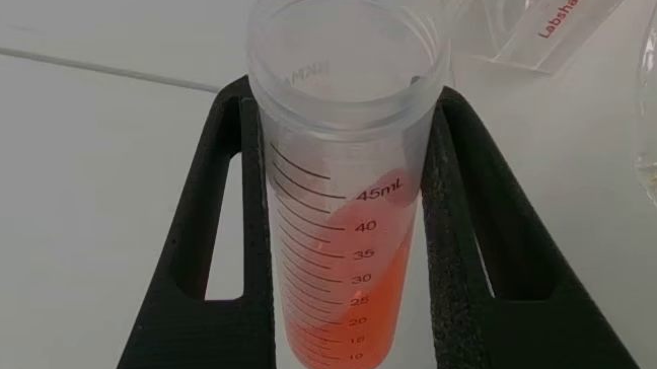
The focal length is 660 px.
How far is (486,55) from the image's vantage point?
35.6 centimetres

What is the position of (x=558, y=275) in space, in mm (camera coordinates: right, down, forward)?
(28, 11, 85)

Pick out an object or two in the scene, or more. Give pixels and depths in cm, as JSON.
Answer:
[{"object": "tube", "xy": [346, 239], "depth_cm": 12.9}]

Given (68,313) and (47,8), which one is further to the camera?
(47,8)

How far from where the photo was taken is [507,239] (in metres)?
0.10

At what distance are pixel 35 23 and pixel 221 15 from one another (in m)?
0.12

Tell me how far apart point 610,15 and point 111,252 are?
11.20 inches

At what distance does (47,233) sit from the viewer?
13.18 inches

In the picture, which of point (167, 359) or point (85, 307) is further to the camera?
point (85, 307)

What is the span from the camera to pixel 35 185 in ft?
1.13

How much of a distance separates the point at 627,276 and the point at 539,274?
0.815ft

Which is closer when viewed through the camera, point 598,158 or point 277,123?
point 277,123

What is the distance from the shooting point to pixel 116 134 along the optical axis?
37.4 centimetres

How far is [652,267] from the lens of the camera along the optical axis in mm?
296

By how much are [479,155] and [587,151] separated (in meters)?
0.26

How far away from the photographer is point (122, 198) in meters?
0.36

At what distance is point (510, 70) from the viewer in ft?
1.37

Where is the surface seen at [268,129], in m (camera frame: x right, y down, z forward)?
(-0.011, -0.010, 0.114)
